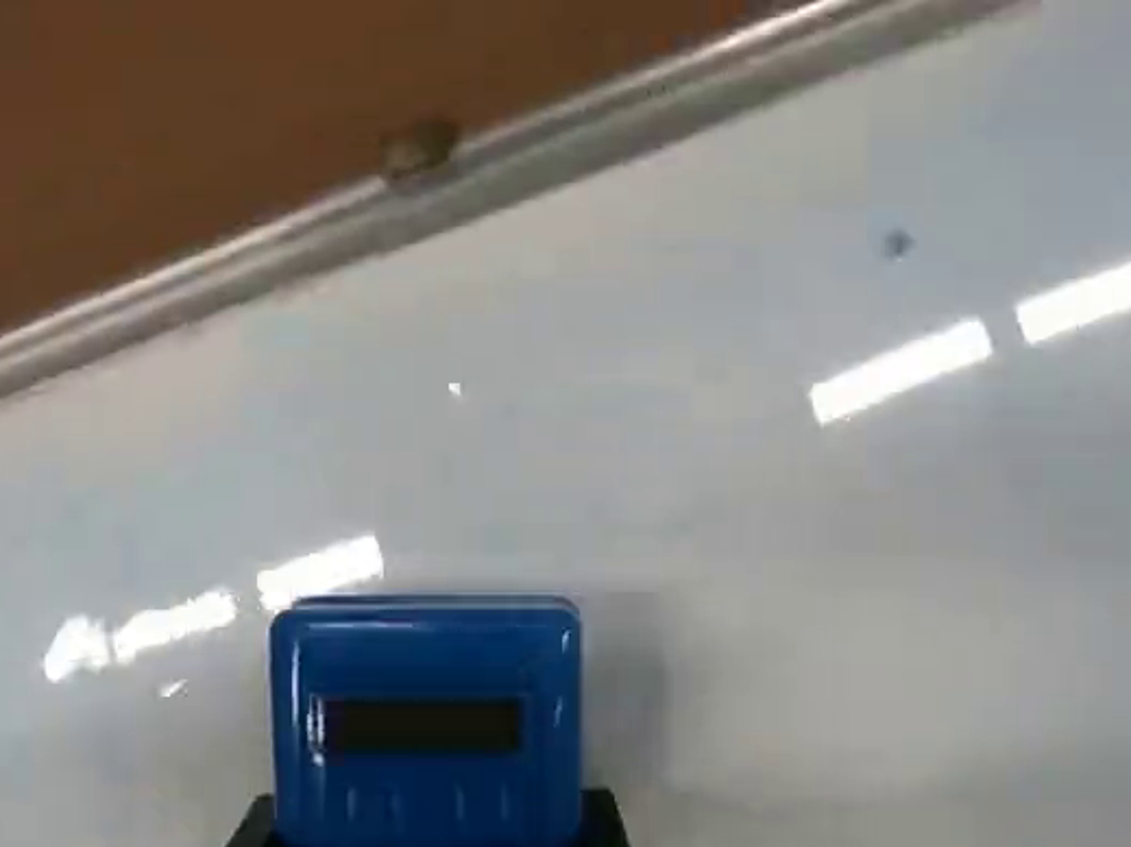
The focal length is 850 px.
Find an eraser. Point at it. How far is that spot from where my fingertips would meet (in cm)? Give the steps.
Where the fingertips would meet: pixel (440, 821), depth: about 15.6 cm
Eraser: pixel (423, 719), depth: about 12.9 cm
Forward = object depth - fingertip depth = 12.9 - 15.6 = -2.7 cm
Right of the fingertips: about -0.1 cm
Down from the fingertips: about -2.5 cm
Distance = sqrt(forward^2 + right^2 + down^2) = sqrt((-2.7)^2 + (-0.1)^2 + (-2.5)^2) = 3.7 cm
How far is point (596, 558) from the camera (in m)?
0.165
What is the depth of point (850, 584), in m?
0.153
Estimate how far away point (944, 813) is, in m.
0.149
